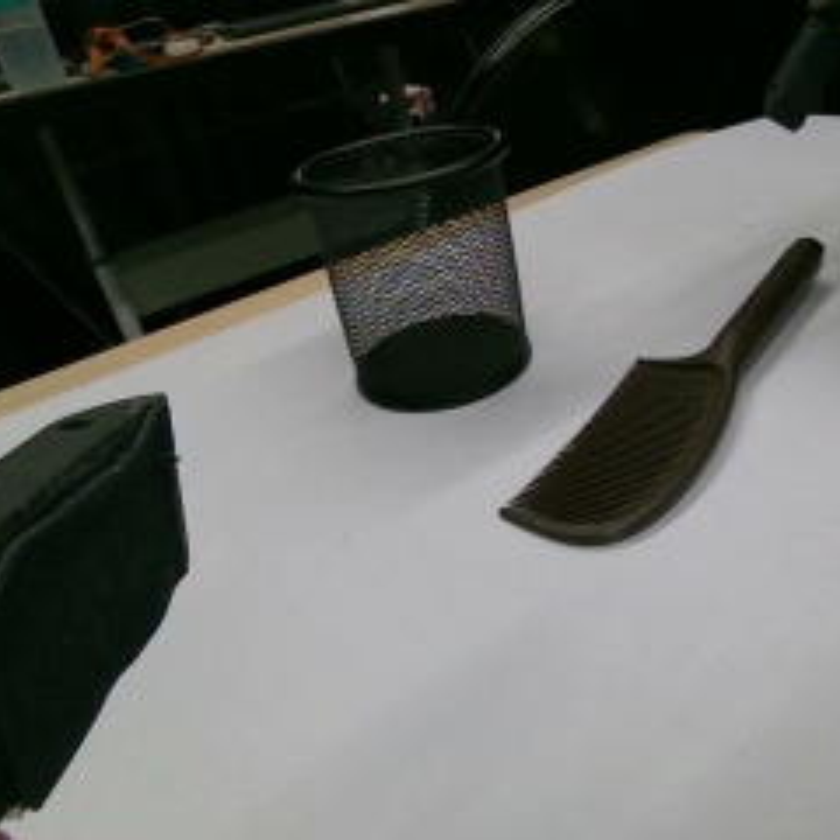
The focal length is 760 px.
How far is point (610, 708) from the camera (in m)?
0.187
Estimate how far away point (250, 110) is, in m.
1.909
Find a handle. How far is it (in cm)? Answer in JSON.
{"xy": [768, 306], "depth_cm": 32.9}
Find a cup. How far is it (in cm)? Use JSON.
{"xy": [400, 194], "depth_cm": 28.0}
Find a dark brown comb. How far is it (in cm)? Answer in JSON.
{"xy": [617, 477], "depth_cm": 26.0}
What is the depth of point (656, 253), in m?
0.440
